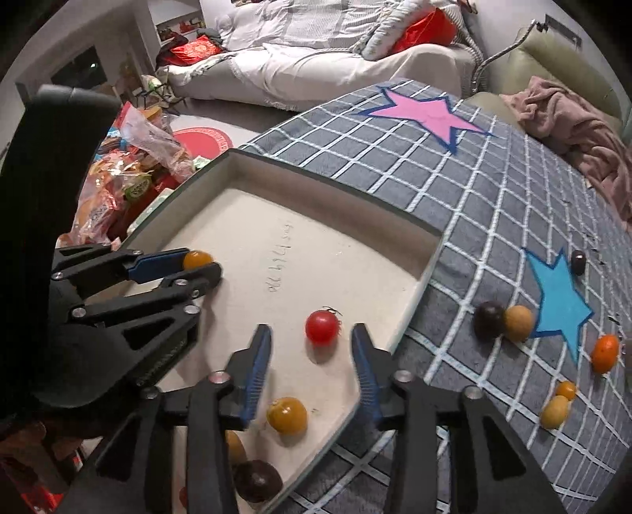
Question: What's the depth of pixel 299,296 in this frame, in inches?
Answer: around 6.4in

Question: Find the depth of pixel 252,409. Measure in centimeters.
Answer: around 7.2cm

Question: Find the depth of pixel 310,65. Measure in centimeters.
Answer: around 81.8cm

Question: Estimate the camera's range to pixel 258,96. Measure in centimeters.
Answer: around 114.5cm

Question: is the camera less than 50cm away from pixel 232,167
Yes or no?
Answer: yes

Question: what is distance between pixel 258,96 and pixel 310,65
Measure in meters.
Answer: around 0.454m

